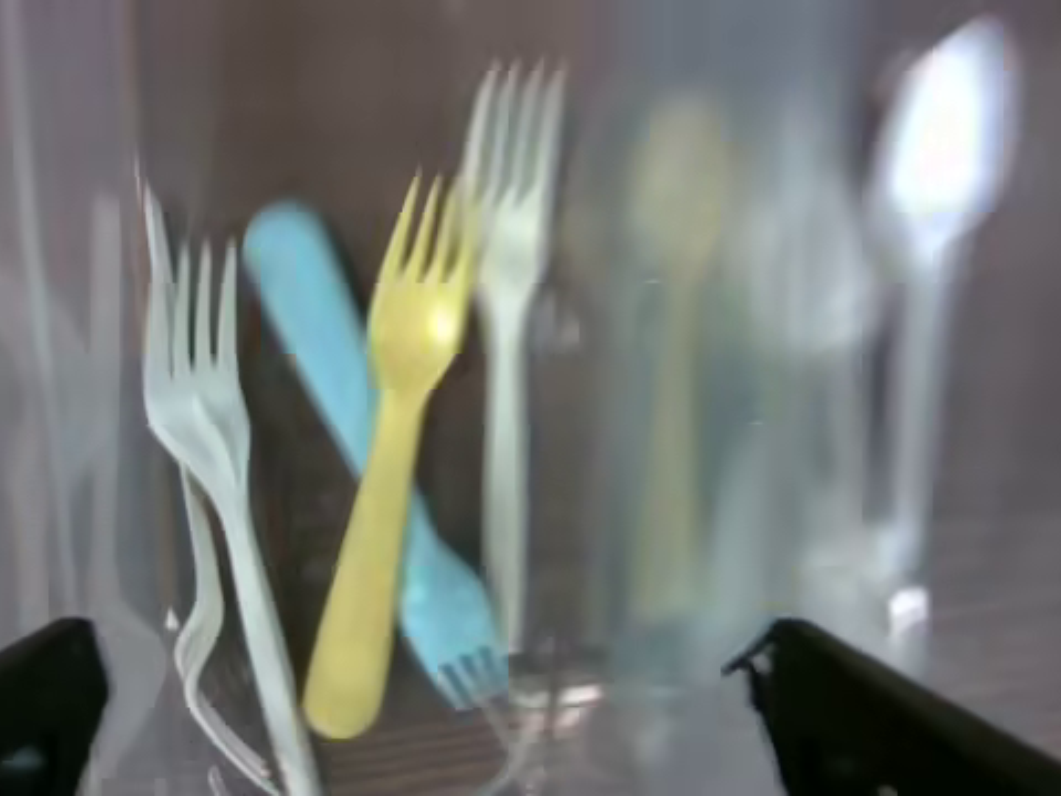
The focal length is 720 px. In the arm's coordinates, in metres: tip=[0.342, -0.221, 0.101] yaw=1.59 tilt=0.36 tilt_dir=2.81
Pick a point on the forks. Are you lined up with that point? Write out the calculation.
Forks: at (387, 487)
Spot straight below the gripper: (385, 477)
Error right in the picture: about 0.000 m
Error up in the picture: about -0.002 m
Picture right, in the arm's axes = (cos(yaw), sin(yaw)) = (cos(1.59), sin(1.59)) = (-0.019, 1.000)
Picture up, in the arm's axes = (-sin(yaw), cos(yaw)) = (-1.000, -0.019)
Move = error right * picture right + error up * picture up = 0.000 * (-0.019, 1.000) + (-0.002) * (-1.000, -0.019) = (0.002, 0.000) m
New position = tip + move = (0.342, -0.221) + (0.002, 0.000) = (0.344, -0.221) m
Distance to move = sqrt(0.002^2 + 0.000^2) = 0.002 m
Lined up (within 0.02 m)? 0.002 < 0.02, so yes
